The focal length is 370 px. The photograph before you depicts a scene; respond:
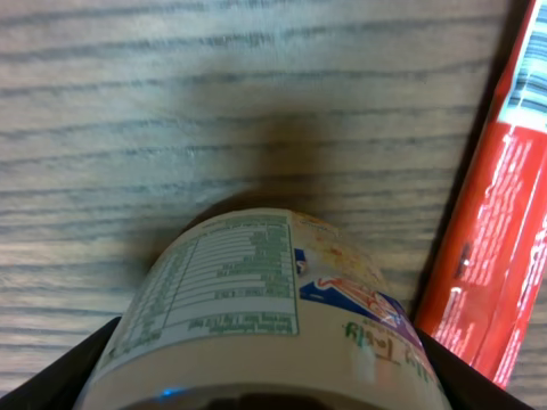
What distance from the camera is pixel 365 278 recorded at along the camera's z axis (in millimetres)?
81

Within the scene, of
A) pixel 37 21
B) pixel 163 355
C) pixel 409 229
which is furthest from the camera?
pixel 409 229

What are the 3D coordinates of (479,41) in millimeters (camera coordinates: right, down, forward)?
(55, -44, 98)

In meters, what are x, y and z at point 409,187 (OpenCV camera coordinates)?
(0.039, -0.005, 0.107)

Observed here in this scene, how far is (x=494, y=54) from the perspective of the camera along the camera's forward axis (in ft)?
0.327

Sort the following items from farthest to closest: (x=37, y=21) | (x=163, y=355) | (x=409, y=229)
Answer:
(x=409, y=229)
(x=37, y=21)
(x=163, y=355)

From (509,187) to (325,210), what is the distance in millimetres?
48

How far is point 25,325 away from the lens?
0.108 m

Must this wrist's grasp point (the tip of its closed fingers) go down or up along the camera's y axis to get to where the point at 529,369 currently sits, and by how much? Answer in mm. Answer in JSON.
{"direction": "down", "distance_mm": 21}

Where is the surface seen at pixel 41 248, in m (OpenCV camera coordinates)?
(-0.066, 0.012, 0.103)

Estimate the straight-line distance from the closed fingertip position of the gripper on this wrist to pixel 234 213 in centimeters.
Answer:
3.3

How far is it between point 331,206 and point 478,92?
5.1 cm

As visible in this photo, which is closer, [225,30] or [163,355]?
[163,355]

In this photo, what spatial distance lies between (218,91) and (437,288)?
0.082 m

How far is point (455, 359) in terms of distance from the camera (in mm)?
71

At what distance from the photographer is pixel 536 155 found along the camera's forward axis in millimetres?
95

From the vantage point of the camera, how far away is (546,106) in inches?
3.68

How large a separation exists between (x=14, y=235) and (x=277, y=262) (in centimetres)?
7.9

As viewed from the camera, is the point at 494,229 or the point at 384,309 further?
the point at 494,229

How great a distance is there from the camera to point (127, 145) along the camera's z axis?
9.8 cm

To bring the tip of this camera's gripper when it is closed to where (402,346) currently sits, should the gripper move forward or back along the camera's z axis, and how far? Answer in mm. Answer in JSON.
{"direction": "back", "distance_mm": 28}

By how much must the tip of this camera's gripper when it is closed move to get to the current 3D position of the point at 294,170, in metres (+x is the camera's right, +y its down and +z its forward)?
(0.008, -0.044, 0.008)

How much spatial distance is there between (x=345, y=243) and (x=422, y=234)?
3.0 cm

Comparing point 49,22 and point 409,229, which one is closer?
point 49,22

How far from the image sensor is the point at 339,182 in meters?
0.105

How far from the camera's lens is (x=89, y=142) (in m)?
0.097
